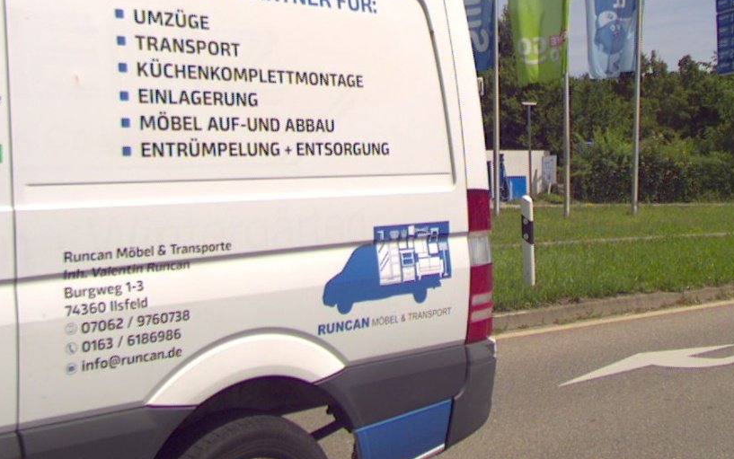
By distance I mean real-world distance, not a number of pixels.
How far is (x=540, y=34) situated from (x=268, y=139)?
69.1ft

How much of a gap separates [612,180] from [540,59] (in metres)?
13.3

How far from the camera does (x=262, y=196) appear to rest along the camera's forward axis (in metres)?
2.90

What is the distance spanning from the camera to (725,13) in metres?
26.8

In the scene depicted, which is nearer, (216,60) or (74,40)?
(74,40)

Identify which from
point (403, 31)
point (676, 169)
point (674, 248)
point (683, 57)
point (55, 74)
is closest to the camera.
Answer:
point (55, 74)

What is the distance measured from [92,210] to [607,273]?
27.0 ft

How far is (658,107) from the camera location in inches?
2169

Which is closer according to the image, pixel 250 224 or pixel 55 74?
pixel 55 74

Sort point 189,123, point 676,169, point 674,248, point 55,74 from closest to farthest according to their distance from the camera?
point 55,74, point 189,123, point 674,248, point 676,169

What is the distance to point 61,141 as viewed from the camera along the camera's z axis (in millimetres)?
2510

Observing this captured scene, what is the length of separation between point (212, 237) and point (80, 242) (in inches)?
16.2

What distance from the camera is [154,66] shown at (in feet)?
8.86

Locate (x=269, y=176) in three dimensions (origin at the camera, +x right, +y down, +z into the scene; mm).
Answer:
(-324, -172, 2938)

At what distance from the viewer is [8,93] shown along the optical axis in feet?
7.93

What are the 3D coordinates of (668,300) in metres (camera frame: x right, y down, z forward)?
(3.32, 0.73, 9.85)

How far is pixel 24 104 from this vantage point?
8.07ft

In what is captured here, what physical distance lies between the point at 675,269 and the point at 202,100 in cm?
912

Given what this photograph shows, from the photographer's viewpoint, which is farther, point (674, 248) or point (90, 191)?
point (674, 248)

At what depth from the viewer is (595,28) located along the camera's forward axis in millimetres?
23486

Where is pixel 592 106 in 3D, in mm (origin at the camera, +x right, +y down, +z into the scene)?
(11254, -5953, 44126)

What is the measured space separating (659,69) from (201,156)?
58.7 meters

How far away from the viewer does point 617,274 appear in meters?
10.3
